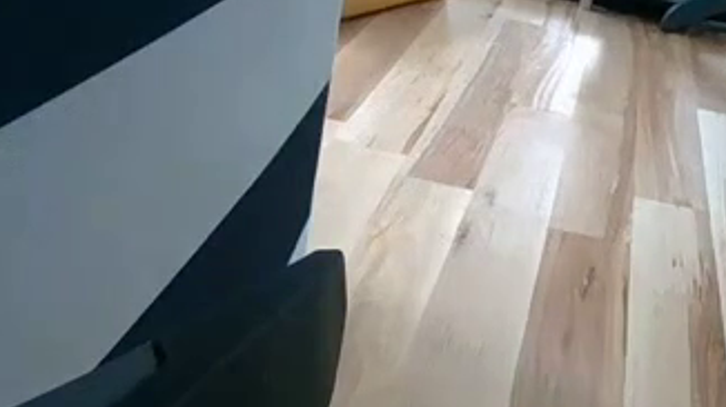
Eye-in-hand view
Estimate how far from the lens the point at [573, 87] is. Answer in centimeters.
The camera is 54.2 cm from the point at [573, 87].
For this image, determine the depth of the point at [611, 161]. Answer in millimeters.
Estimated at 446 mm.
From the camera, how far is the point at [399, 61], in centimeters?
Its depth is about 56.5 cm.
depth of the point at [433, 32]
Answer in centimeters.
The depth is 62.7 cm.
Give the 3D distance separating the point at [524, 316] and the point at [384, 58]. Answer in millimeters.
Just about 298 mm.
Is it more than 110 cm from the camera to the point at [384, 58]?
No
